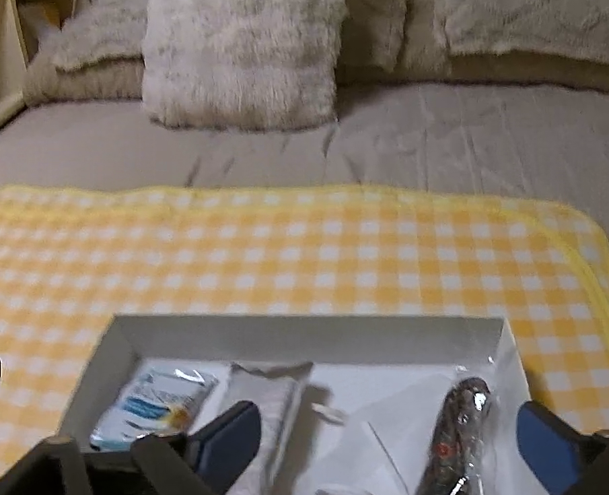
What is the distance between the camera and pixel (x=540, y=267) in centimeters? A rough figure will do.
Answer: 45
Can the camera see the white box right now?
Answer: Yes
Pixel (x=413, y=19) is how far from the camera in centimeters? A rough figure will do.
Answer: 83
